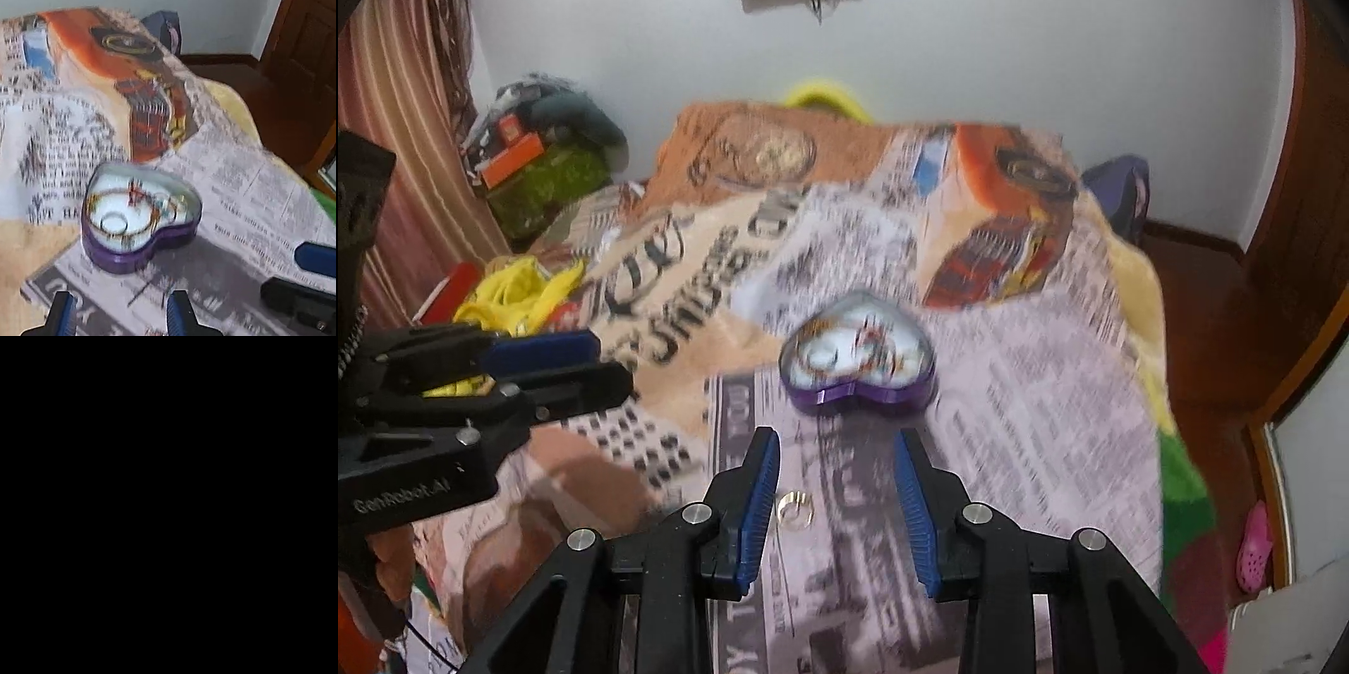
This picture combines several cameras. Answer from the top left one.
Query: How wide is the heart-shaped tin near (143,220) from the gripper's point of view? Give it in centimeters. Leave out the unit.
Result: 9.1
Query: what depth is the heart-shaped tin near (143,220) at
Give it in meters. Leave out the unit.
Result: 0.264
